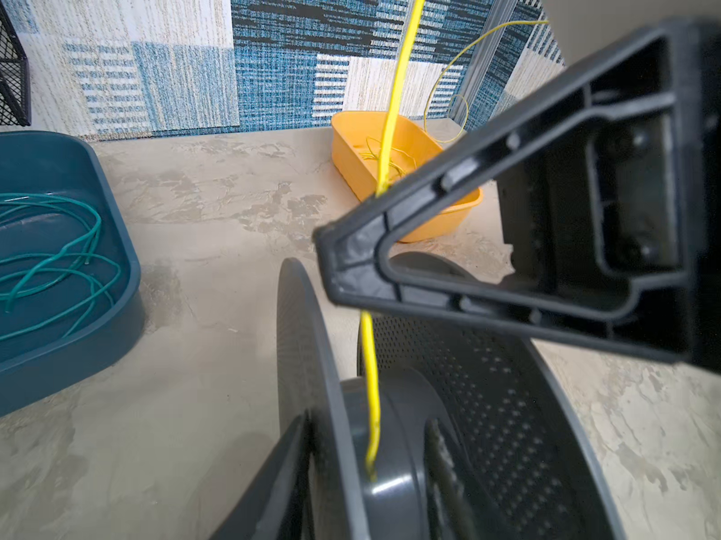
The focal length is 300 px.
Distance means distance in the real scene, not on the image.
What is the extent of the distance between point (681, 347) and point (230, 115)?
0.594 metres

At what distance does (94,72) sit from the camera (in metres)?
0.390

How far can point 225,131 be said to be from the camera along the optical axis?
0.526 m

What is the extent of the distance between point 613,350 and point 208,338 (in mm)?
290

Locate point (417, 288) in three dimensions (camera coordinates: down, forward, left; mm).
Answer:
(4, 70, -13)

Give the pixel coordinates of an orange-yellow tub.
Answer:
(436, 224)

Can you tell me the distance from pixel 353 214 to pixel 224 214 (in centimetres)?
35.7

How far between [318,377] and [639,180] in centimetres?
8.7

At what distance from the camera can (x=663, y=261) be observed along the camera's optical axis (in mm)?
61

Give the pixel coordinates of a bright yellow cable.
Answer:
(371, 373)

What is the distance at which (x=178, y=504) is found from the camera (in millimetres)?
207

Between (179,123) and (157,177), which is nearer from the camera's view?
(157,177)

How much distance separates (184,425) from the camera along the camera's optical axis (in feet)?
0.771

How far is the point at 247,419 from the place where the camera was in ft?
0.807

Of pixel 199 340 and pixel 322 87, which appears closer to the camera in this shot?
pixel 199 340

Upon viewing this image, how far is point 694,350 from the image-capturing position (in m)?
0.062

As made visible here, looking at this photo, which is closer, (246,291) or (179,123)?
(246,291)

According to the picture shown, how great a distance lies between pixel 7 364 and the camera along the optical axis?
177 millimetres

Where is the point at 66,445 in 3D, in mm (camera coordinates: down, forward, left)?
(111, 213, 198)

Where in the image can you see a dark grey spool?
(490,384)
